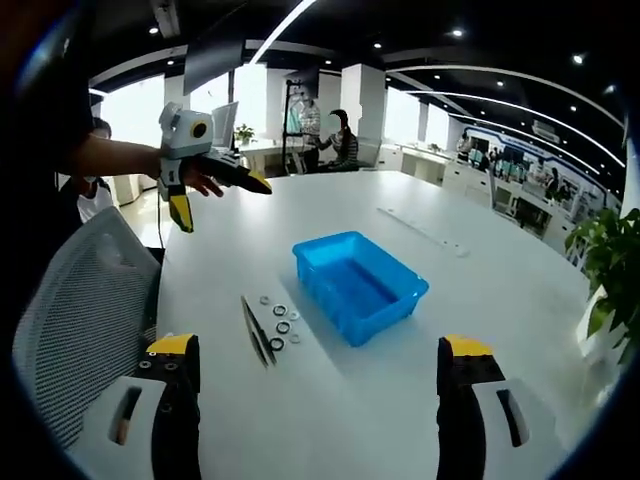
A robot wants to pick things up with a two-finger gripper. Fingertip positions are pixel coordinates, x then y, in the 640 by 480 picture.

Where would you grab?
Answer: [[323, 335], [346, 297]]

